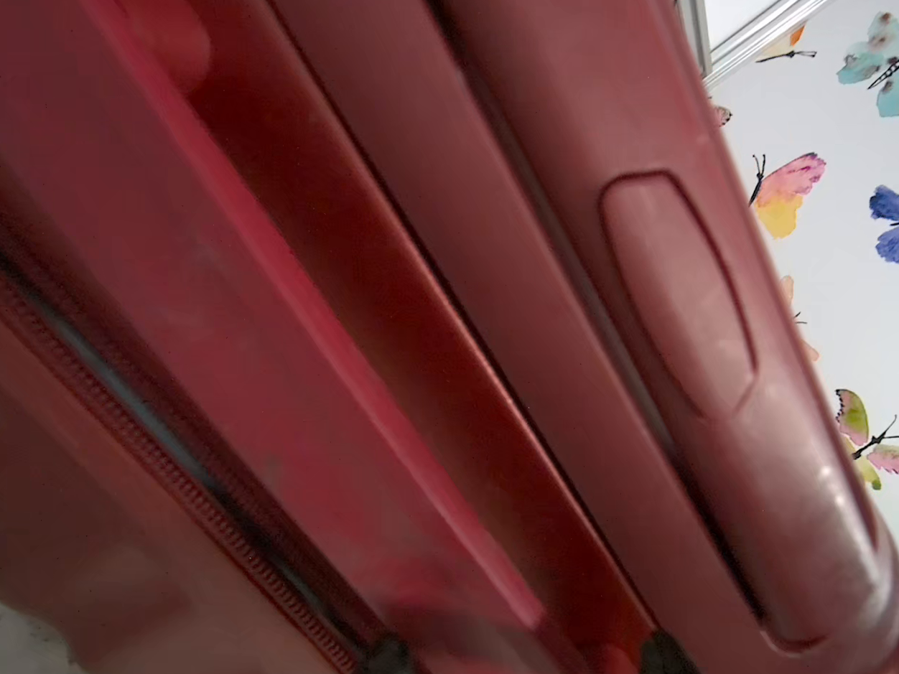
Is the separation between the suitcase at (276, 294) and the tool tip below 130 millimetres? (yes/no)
yes
